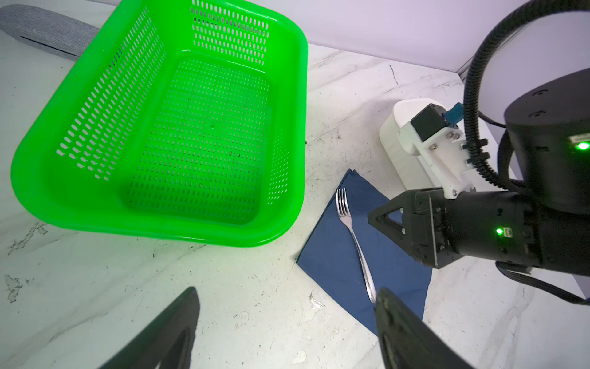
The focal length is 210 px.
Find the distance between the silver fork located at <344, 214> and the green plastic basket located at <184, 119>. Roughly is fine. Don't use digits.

Thirty centimetres

